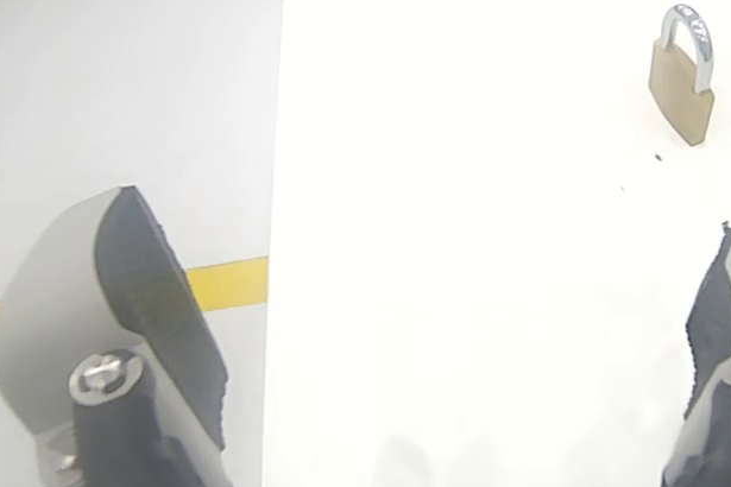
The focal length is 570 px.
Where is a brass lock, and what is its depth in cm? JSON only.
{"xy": [679, 82], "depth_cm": 26.7}
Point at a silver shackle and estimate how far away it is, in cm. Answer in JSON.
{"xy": [679, 12], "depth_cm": 24.9}
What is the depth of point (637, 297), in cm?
24.3
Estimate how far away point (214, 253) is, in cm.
129.2
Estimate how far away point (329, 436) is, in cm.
23.9
